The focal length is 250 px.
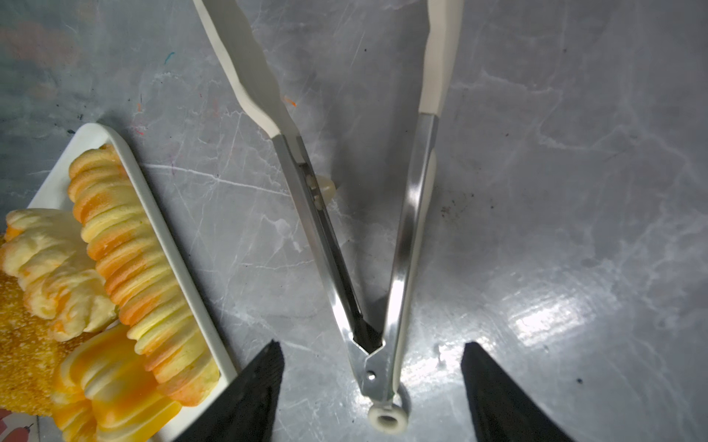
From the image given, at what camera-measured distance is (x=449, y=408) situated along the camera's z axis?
74mm

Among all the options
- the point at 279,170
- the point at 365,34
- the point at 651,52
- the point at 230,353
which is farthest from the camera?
the point at 230,353

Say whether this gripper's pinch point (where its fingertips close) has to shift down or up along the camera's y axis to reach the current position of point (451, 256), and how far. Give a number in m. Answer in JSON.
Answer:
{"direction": "up", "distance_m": 0.028}

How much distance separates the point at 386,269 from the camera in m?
0.149

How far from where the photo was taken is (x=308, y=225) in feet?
0.406

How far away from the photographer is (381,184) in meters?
0.146

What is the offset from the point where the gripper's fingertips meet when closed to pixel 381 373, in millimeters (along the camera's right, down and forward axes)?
(7, 28, 35)

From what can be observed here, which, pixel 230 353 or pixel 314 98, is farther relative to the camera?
pixel 230 353

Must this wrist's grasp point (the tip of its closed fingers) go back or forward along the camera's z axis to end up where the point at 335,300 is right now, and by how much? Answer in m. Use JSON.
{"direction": "forward", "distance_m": 0.034}

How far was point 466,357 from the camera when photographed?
0.085 m

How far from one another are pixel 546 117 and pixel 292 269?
0.543 feet

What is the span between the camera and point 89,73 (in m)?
0.222

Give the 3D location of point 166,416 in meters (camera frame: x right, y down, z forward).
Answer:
(-0.165, 0.154, 0.200)

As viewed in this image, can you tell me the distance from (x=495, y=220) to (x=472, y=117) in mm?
51

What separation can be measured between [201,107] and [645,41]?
25.6 centimetres

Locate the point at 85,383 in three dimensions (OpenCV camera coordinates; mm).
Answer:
(-198, 110, 173)

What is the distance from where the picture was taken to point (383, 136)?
0.143 metres

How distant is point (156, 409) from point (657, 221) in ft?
1.077

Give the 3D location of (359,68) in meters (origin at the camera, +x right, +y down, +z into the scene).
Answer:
(-0.006, -0.079, 0.145)

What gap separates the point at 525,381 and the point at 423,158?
0.402 feet

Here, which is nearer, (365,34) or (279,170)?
(365,34)

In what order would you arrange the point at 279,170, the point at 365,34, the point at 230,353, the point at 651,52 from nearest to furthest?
the point at 651,52
the point at 365,34
the point at 279,170
the point at 230,353

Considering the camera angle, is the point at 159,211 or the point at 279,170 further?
the point at 159,211

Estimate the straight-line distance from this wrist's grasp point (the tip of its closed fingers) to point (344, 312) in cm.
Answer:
3.7

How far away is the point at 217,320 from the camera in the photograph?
0.641 ft

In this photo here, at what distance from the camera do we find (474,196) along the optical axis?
5.14 inches

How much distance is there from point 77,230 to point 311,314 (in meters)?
0.217
